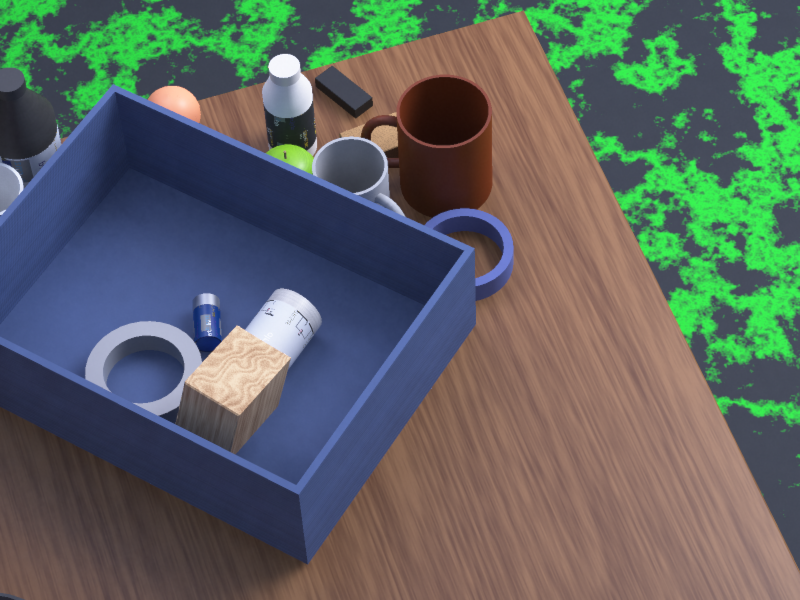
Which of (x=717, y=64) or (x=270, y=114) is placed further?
(x=717, y=64)

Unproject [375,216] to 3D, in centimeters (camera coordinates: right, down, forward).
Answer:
(-2.3, -7.7, 235.0)

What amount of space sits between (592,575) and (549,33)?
54.69 inches

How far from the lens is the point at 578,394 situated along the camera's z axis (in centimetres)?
236.0

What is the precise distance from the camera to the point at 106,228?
2.488m

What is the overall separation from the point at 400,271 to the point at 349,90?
253mm

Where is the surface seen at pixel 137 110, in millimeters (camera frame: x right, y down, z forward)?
(-252, -182, 2439)

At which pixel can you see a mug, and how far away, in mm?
[442,123], 2502 mm

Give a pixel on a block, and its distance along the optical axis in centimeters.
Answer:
[233,390], 223.0 centimeters

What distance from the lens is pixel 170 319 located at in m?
2.422

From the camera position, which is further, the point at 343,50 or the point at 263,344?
the point at 343,50

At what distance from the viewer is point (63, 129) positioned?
342.7 centimetres

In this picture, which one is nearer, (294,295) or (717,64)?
(294,295)

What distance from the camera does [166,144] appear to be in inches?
96.76

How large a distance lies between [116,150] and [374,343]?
1.077ft

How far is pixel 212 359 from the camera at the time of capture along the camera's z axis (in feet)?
7.377

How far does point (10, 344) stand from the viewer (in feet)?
7.442

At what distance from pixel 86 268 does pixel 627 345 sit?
1.727ft

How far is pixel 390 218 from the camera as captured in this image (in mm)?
2338
